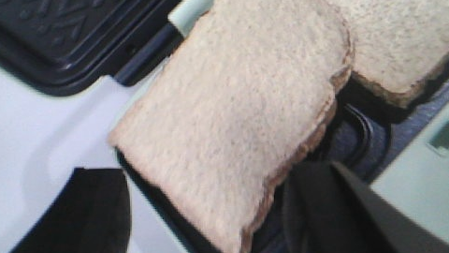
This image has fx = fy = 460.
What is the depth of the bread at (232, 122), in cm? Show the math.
Actual span ≈ 13.2 cm
Opposite edges: (172, 201), (326, 2)
Apparent span = √((326 - 172)² + (201 - 2)²) = 252 px
Depth = focal length × actual span / apparent span = 460 × 13.2 / 252 = 24.1 cm
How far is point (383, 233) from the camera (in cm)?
7.9
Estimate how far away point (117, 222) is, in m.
0.100
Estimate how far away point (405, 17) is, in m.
0.241
